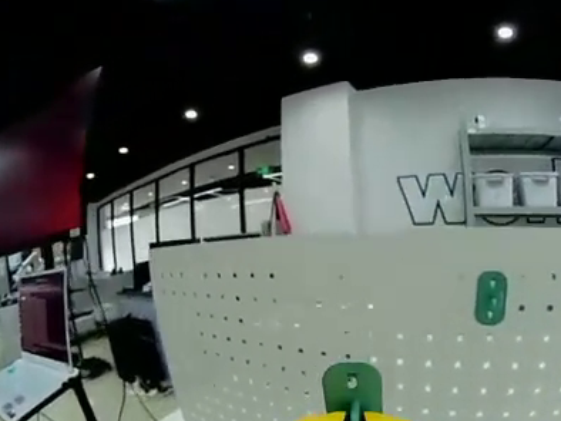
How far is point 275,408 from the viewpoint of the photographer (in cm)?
30.0

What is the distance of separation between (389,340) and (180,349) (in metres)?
0.32

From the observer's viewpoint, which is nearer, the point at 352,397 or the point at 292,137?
the point at 352,397

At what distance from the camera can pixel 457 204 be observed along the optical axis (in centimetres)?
224.6

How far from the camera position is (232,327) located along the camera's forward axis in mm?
334

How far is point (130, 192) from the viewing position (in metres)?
5.74

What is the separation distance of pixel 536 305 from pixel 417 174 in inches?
100.27

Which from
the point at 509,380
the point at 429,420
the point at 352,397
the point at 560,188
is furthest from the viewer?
the point at 560,188

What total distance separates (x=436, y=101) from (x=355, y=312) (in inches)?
109.47

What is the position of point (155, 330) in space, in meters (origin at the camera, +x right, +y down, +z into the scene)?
(-1.100, 0.926, 2.249)

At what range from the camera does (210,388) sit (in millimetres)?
365

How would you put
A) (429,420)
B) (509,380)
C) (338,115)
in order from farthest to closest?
(338,115) > (429,420) > (509,380)

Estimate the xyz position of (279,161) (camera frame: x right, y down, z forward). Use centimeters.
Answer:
(-2.5, -62.7, 383.0)

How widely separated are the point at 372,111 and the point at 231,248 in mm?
2785

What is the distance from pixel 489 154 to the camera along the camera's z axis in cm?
207.1

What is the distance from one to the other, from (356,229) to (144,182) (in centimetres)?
459.0

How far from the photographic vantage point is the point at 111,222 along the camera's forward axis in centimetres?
594.5

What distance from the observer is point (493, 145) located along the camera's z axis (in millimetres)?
1856

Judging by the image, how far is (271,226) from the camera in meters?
2.82

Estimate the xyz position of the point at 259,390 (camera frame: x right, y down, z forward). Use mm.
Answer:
(-34, 209, 312)

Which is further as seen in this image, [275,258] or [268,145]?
[268,145]

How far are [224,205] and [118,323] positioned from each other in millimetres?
2365

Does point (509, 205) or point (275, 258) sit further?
point (509, 205)
